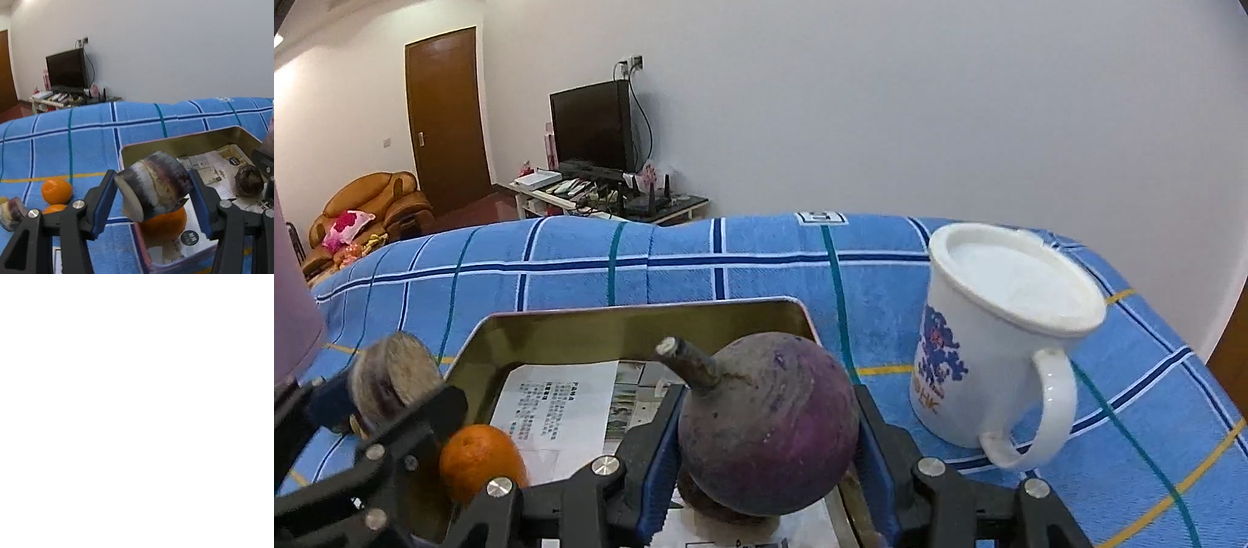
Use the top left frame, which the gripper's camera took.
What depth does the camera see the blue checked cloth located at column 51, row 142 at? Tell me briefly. I'd estimate 24.6 cm.
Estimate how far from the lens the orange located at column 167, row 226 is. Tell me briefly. 12.2 cm.
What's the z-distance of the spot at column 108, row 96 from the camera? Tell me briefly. That's 160.6 cm.
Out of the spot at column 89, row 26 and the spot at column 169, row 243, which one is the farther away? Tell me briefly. The spot at column 89, row 26 is farther.
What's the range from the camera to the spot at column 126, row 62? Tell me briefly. Around 133.5 cm.
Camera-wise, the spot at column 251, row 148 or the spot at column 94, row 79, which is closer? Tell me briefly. The nearer one is the spot at column 251, row 148.
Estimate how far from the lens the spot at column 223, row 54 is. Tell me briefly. Approximately 89.0 cm.
